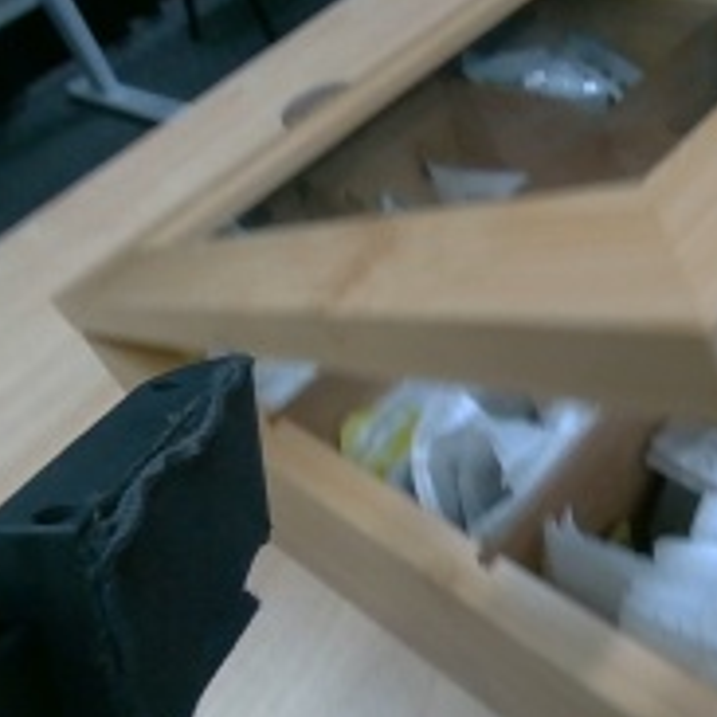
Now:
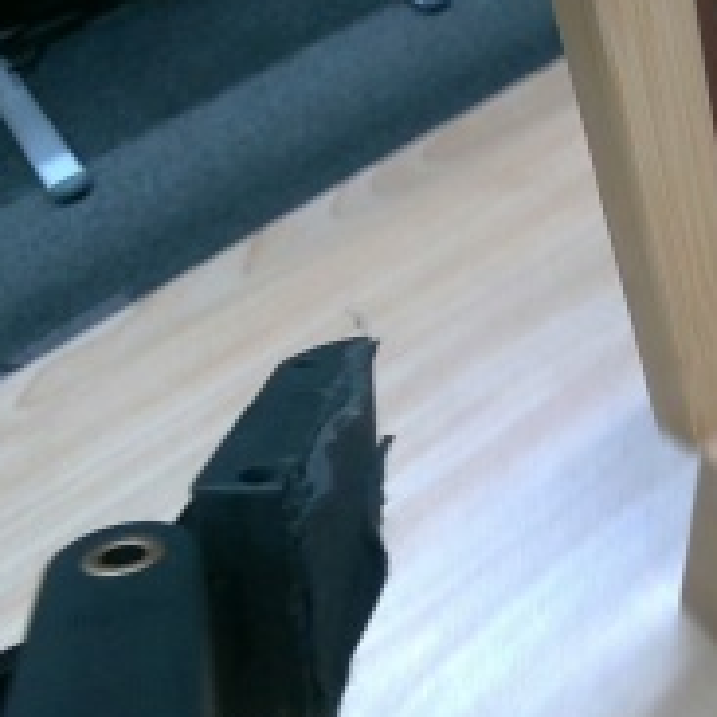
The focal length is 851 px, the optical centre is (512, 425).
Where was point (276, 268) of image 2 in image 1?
out of view
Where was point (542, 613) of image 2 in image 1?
hidden
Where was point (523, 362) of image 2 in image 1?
hidden
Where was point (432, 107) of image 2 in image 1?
hidden
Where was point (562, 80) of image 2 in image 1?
[151, 143]
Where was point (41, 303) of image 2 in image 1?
out of view
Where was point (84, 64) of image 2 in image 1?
out of view
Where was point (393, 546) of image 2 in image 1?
out of view
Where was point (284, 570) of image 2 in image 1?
on the gripper
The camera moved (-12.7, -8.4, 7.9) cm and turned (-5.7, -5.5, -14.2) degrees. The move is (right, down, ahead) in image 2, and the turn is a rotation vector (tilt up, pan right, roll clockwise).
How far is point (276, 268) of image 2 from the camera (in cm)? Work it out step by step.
Match in image 1: out of view, so can't triangulate
Depth by eye ≈ 32.4 cm
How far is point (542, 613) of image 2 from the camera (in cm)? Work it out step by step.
Match in image 1: hidden, so can't triangulate
Depth by eye ≈ 23.2 cm
